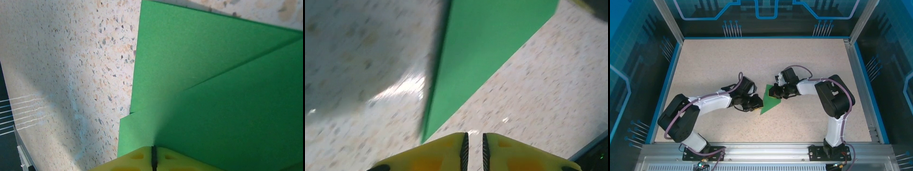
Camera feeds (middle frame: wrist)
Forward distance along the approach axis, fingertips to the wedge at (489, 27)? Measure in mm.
Approximately 61 mm
